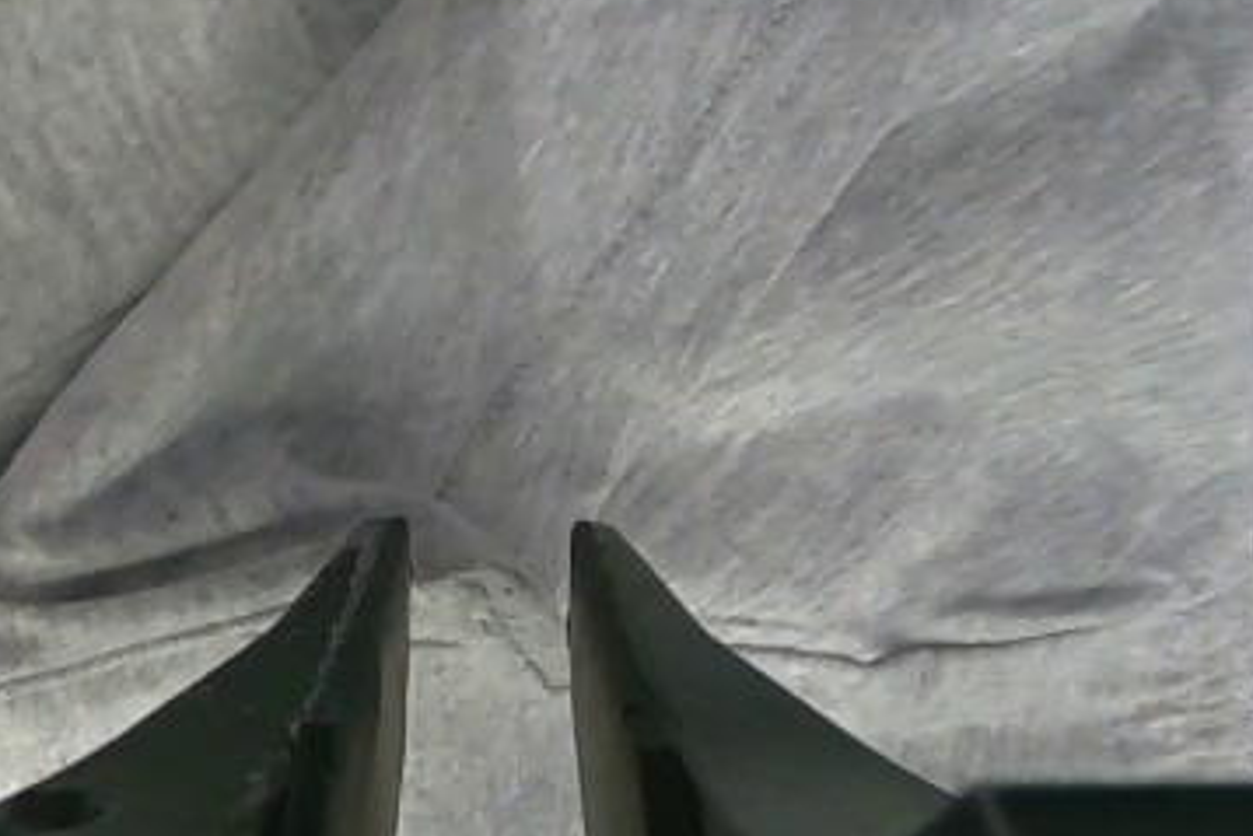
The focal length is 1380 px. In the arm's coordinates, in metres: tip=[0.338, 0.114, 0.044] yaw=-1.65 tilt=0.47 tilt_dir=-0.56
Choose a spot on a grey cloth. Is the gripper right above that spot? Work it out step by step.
Grey cloth: at (225, 40)
Spot straight below the gripper: (439, 448)
Offset right in the picture ≈ -0.022 m
Offset up in the picture ≈ 0.050 m
Picture right, in the arm's axes = (cos(yaw), sin(yaw)) = (cos(-1.65), sin(-1.65)) = (-0.079, -0.997)
Picture up, in the arm's axes = (-sin(yaw), cos(yaw)) = (0.997, -0.079)
Move = offset right × picture right + offset up × picture up = -0.022 × (-0.079, -0.997) + 0.050 × (0.997, -0.079) = (0.052, 0.018) m
Target = tip + move = (0.338, 0.114) + (0.052, 0.018) = (0.390, 0.132) m
Distance to move = √(0.052² + 0.018²) = 0.055 m
Lined up (within 0.02 m)? 0.055 ≥ 0.02, so no
